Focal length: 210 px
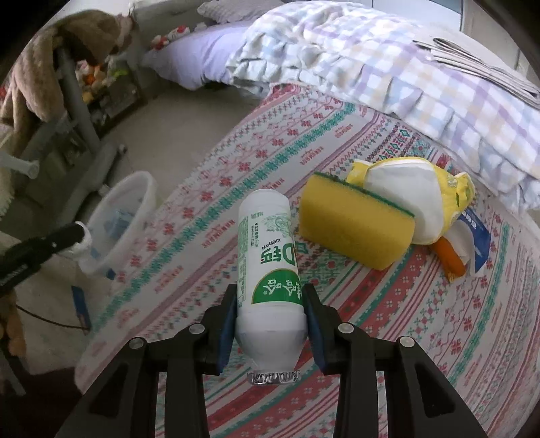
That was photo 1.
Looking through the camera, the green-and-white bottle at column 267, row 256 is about 11 centimetres away.
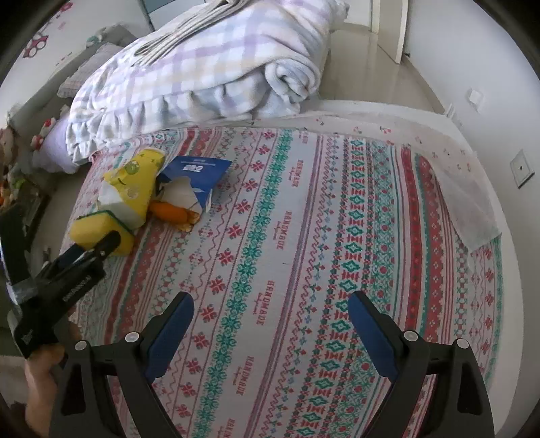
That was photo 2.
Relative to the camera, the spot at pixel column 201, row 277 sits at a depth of 19 centimetres.
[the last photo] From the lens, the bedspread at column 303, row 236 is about 19 centimetres away.
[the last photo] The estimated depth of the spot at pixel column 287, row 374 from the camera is 15 centimetres.
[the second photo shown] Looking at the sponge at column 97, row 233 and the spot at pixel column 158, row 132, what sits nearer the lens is the sponge at column 97, row 233.
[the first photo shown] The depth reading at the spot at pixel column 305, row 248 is 19 centimetres.
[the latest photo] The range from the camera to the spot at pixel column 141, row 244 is 22 centimetres.
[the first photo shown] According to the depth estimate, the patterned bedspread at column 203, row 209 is 22 centimetres from the camera.
